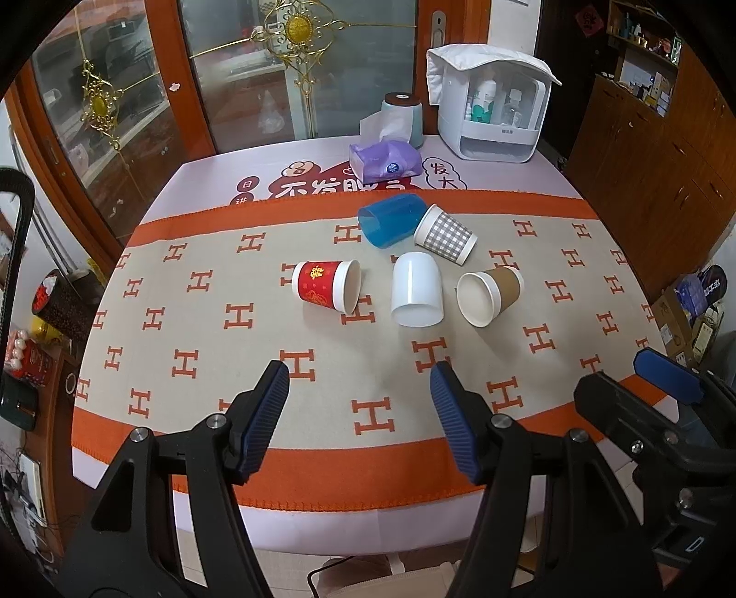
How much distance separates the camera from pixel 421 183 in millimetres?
580

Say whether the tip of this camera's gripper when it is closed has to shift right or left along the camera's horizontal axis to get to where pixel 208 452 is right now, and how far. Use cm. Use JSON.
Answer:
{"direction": "left", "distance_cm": 4.4}

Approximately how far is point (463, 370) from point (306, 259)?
0.295 metres

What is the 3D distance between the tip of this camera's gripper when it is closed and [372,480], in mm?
232

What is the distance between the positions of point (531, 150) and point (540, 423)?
0.702 metres

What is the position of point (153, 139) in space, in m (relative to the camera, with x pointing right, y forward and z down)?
(-0.757, 0.711, -0.547)

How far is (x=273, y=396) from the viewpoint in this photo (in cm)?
9.9

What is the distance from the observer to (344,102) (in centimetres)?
68.7

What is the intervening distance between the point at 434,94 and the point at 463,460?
2.734ft

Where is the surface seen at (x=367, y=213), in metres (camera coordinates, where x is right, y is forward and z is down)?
(0.010, 0.436, -0.121)

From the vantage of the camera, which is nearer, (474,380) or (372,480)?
(372,480)

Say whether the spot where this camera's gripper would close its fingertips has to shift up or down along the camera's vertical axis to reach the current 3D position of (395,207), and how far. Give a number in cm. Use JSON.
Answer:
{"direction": "up", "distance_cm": 16.8}

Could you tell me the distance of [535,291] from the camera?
0.413 meters

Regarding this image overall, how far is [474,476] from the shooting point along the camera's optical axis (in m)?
0.064

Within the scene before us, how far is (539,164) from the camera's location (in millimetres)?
667

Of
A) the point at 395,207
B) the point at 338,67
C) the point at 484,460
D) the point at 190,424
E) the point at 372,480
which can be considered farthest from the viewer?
the point at 338,67

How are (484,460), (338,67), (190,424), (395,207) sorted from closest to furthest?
(484,460)
(190,424)
(395,207)
(338,67)

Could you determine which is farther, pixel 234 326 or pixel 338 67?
pixel 338 67

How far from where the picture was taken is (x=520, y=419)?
300 mm

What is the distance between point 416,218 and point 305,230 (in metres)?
0.197

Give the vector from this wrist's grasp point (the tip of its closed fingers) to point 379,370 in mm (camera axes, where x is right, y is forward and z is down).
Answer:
(23, 221, 68)

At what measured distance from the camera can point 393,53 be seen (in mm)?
564

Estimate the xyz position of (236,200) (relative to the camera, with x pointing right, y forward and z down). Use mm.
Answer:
(-280, 568, -201)

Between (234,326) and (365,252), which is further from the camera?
(365,252)

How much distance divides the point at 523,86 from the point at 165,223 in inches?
36.73

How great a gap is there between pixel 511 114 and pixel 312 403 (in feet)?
2.505

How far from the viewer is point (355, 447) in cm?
29.6
